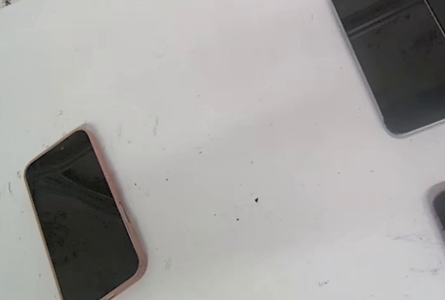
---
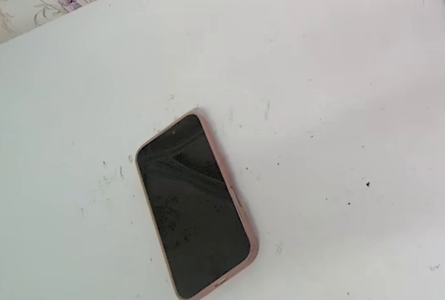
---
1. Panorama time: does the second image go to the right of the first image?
no
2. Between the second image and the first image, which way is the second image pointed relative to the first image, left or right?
left
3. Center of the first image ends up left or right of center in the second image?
right
